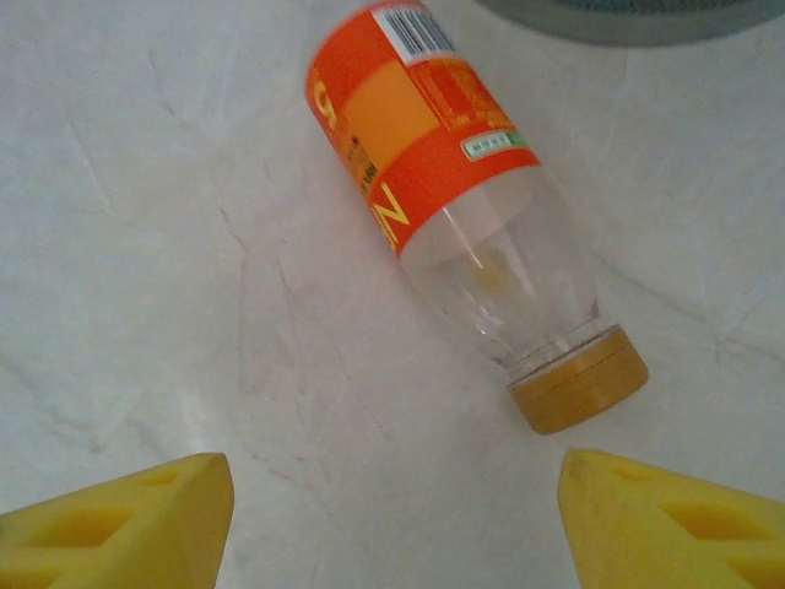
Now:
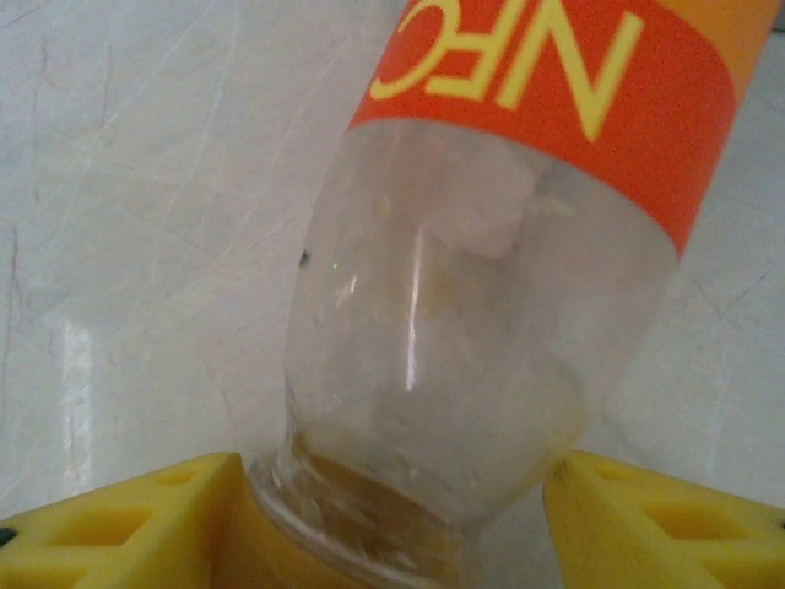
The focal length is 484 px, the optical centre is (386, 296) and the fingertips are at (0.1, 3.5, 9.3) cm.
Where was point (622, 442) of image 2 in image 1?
[643, 290]
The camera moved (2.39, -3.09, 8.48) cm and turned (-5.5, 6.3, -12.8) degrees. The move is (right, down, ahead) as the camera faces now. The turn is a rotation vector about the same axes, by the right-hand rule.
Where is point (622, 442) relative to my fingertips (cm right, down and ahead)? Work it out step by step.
Same point in image 1: (643, 290)
Lens distortion: small
Without the rotation = (643, 290) rotated by (5.5, -6.3, 12.8) degrees = (579, 294)
Disparity in y = 294 - 442 = -148 px
Pixels from centre = 294 - 296 = -2 px
Depth = (focal length · move down - pixels from centre · move ahead) / disparity = (484 · (-3.09) - (-2) · 8.48) / (-148) = (-1495.56 - (-16.96)) / (-148) = -1478.6 / (-148) = 10.0 cm
Right of the camera = (x - centre x) · depth / focal length = (622 - 386) · 10.0 / 484 = 4.9 cm
Down from the camera = (y - centre y) · depth / focal length = (442 - 296) · 10.0 / 484 = 3.0 cm
Offset = (right, down, depth) - fingertips = (4.9, 3.0, 10.0) - (0.1, 3.5, 9.3) = (4.8, -0.5, 0.7) cm
If I closed now, would that point be between the fingertips? maybe
